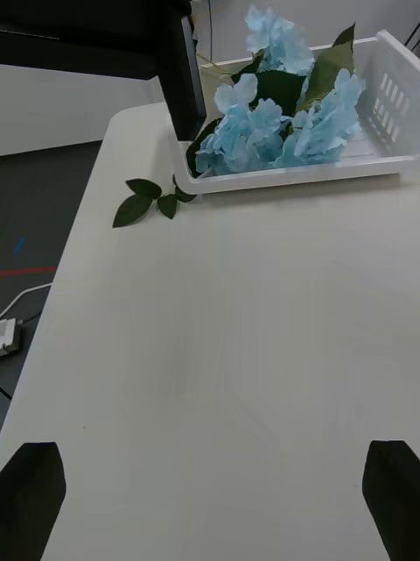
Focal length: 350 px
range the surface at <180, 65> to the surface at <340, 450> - 31cm
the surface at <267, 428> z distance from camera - 31cm
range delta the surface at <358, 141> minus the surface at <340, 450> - 29cm
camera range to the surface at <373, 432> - 29cm
